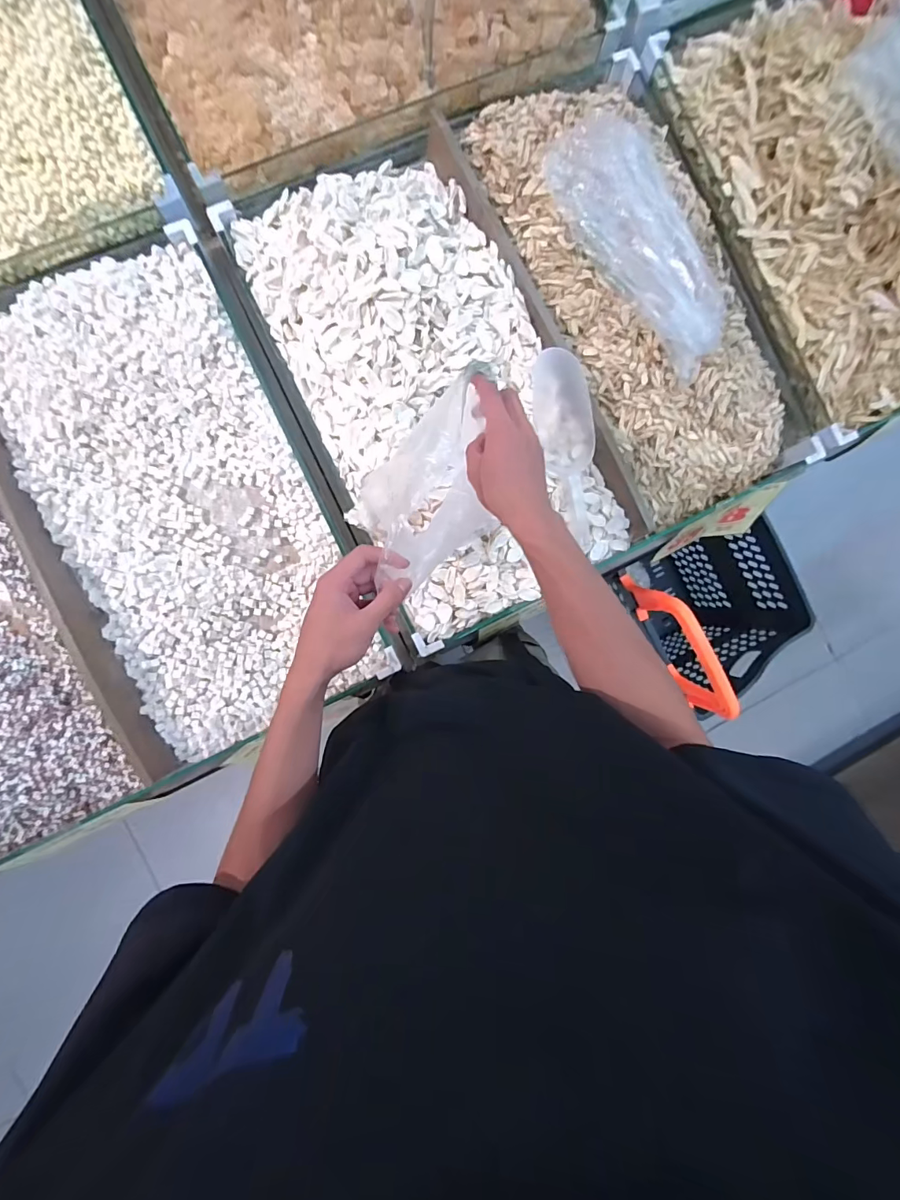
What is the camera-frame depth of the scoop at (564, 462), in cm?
69.8
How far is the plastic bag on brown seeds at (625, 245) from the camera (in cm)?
69.2
